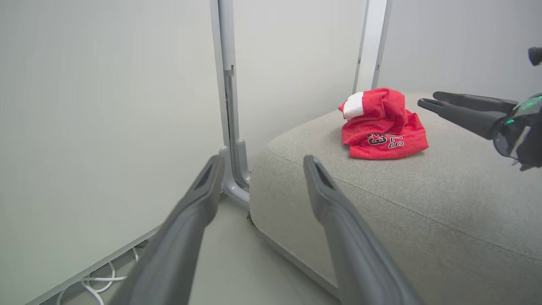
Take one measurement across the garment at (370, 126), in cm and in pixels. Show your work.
Actual span ≈ 15.8 cm
Edges: (341, 132), (417, 117)
Span in pixels = √((417 − 341)² + (132 − 117)²) = 77 px
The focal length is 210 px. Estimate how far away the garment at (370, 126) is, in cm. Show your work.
Depth = focal length × actual span ÷ span in pixels = 210 × 15.8 ÷ 77 = 43.1 cm
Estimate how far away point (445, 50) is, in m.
1.00
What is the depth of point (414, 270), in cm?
29.1
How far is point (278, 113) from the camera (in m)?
0.92
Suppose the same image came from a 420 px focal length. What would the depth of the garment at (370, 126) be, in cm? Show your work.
Depth = focal length × actual span ÷ span in pixels = 420 × 15.8 ÷ 77 = 86.2 cm
